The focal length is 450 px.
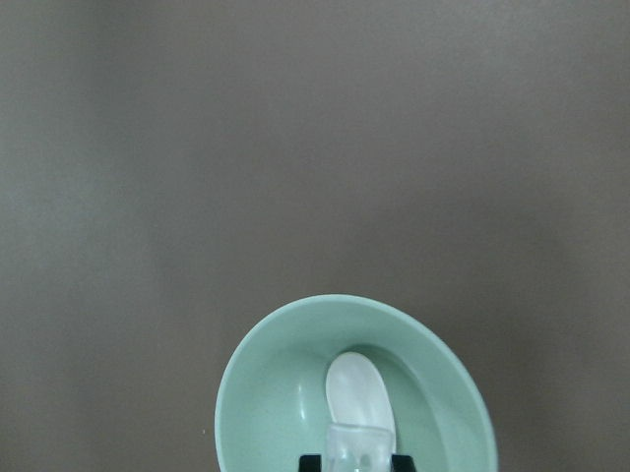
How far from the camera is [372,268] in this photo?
0.878 ft

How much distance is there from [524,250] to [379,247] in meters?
0.077

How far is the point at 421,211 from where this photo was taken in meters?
0.259

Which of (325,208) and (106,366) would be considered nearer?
(325,208)

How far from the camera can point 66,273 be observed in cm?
35.8

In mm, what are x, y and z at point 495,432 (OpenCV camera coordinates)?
(94, 103, 237)

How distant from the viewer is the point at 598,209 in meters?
0.228

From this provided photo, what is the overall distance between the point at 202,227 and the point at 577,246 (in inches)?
8.91

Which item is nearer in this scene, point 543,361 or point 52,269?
point 543,361

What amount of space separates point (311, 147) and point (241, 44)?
0.092 metres

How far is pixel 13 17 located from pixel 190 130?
22.9 centimetres

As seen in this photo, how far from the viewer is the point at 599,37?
9.19 inches

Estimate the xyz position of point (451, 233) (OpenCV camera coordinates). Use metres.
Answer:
(0.075, -0.001, 0.253)

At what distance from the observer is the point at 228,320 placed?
30.0cm

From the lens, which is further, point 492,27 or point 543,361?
point 492,27

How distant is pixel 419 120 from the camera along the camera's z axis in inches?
10.37

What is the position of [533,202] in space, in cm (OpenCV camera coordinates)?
(11.4, -1.7, 23.9)

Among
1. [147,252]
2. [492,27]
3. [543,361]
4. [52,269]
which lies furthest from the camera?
[52,269]

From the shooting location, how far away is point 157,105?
33.4cm

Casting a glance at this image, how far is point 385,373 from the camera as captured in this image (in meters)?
0.253

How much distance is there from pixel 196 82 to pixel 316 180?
12.0cm

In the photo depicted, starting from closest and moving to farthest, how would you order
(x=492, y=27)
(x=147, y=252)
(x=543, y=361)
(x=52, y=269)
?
1. (x=543, y=361)
2. (x=492, y=27)
3. (x=147, y=252)
4. (x=52, y=269)

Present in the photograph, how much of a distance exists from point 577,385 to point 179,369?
9.45 inches
